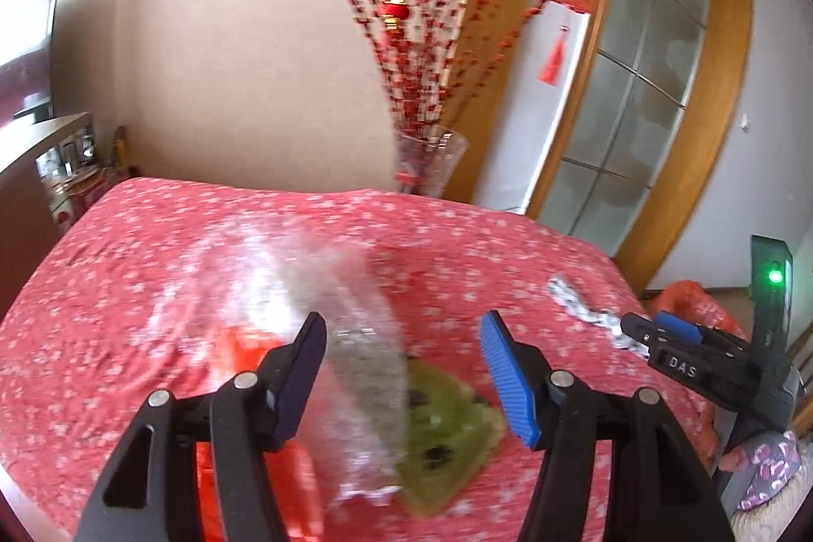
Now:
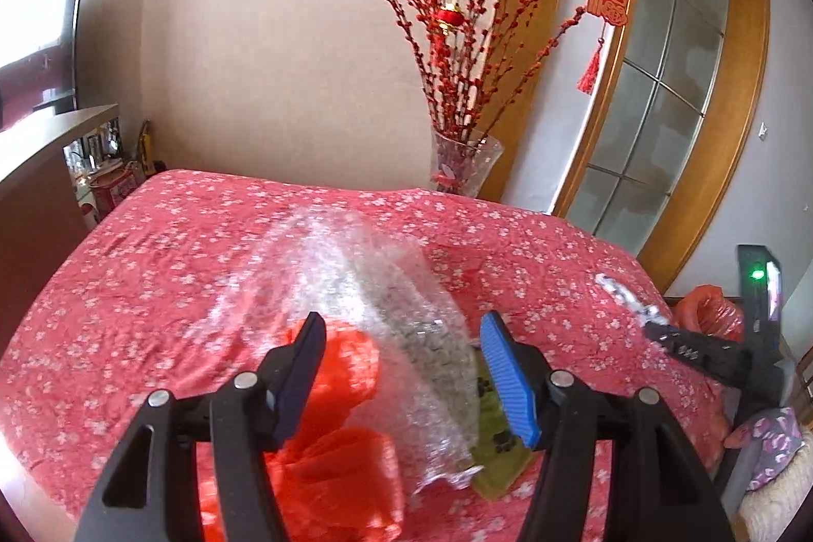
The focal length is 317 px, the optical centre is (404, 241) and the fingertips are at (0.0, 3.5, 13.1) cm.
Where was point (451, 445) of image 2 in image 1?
[371, 460]
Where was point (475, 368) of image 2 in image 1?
[406, 379]
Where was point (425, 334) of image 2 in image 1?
[353, 343]
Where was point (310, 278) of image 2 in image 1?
[243, 286]
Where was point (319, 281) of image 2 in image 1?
[252, 289]
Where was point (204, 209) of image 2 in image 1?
[158, 217]
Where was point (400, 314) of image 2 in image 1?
[328, 322]
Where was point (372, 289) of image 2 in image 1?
[302, 296]
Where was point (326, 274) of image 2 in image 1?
[259, 281]
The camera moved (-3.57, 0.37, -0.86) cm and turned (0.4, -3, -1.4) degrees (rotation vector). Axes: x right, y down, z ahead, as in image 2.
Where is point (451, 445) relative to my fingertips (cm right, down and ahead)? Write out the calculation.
Same point in image 1: (371, 460)
Lens distortion: too large to triangulate
Depth ≈ 13.7 cm
Right of the camera ≈ 2.4 cm
Down from the camera ≈ 10.5 cm
From the fingertips = (right, down, depth) − fingertips = (2.4, 10.5, 13.7) − (0.0, 3.5, 13.1) = (2.4, 7.0, 0.6) cm
Would the fingertips close on that exact spot? no
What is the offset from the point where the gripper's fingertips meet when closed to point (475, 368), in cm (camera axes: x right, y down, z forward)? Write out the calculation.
Same point in image 1: (406, 379)
Lens distortion: too large to triangulate
Depth ≈ 18.2 cm
Right of the camera ≈ 4.4 cm
Down from the camera ≈ 7.9 cm
From the fingertips = (right, down, depth) − fingertips = (4.4, 7.9, 18.2) − (0.0, 3.5, 13.1) = (4.4, 4.4, 5.1) cm
Would the fingertips close on that exact spot? no
